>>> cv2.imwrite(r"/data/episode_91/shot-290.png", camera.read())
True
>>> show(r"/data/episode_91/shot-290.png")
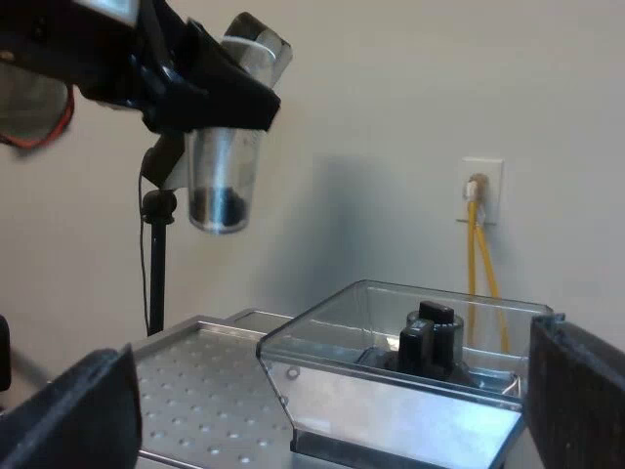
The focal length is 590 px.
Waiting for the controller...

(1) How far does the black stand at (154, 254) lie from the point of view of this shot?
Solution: approximately 41.5 in
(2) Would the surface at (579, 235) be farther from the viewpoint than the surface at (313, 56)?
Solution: no
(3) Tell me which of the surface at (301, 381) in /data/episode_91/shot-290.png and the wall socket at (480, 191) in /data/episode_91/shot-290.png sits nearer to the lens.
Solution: the surface at (301, 381) in /data/episode_91/shot-290.png
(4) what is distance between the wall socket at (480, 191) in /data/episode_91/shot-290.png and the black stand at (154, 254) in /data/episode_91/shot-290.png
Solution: approximately 23.8 in
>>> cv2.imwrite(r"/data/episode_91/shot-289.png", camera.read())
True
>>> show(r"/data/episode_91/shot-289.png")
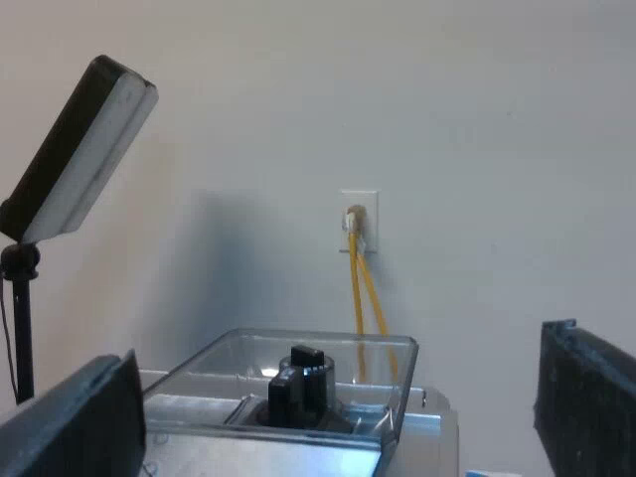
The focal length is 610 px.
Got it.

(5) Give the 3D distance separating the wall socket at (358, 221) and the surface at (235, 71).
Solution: approximately 14.9 in
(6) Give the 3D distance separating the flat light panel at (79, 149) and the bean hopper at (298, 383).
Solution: approximately 25.6 in
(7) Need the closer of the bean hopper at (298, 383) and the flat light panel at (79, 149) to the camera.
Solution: the bean hopper
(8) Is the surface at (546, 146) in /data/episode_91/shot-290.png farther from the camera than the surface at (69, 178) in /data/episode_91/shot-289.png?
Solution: yes
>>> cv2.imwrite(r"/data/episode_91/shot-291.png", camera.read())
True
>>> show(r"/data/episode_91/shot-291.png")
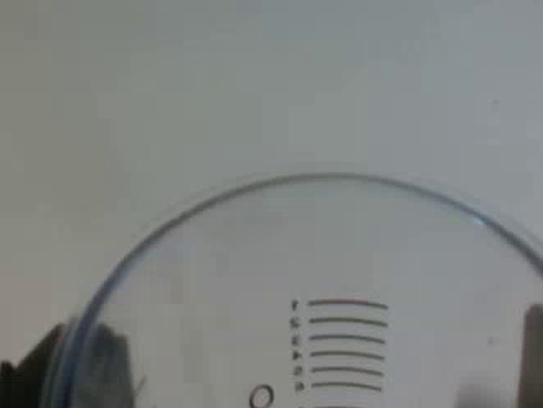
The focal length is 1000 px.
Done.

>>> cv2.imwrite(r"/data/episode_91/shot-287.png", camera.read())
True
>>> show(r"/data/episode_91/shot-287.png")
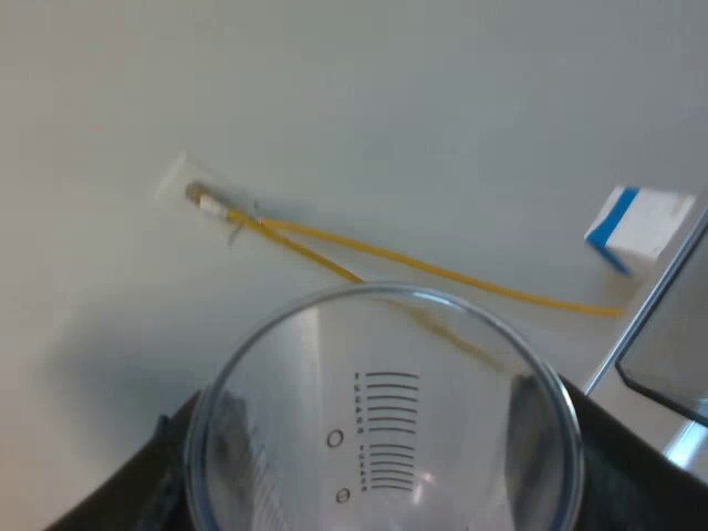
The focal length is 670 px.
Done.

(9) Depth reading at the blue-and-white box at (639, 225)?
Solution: approximately 29.0 in
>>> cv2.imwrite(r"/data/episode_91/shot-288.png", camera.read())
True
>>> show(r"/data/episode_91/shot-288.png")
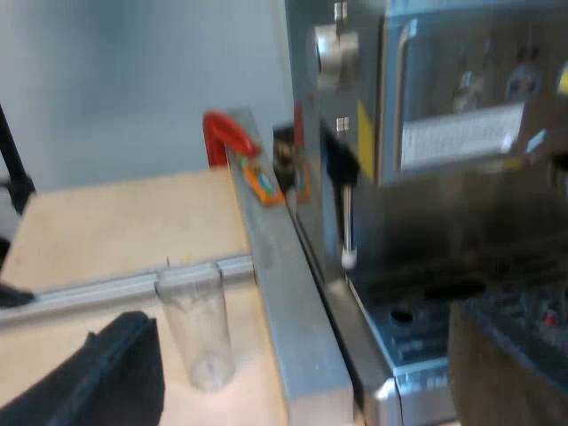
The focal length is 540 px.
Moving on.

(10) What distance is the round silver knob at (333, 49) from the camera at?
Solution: approximately 12.8 in
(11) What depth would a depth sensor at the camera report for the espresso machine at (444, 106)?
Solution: approximately 11.1 in
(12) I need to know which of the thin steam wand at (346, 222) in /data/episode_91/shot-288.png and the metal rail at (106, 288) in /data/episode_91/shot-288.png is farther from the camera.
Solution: the metal rail
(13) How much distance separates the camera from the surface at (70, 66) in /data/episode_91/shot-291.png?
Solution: approximately 34.2 in
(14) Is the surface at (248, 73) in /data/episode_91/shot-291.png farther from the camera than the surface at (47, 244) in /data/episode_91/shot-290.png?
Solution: no
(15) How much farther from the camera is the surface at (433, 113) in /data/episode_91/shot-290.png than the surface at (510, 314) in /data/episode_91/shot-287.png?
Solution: 7.2 in
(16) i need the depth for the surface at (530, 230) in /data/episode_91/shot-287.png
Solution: approximately 42.8 in
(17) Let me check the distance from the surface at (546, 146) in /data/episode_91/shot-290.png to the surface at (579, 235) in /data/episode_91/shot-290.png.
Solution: approximately 6.7 in
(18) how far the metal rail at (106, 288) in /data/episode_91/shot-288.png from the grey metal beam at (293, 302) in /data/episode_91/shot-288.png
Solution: approximately 7.8 in
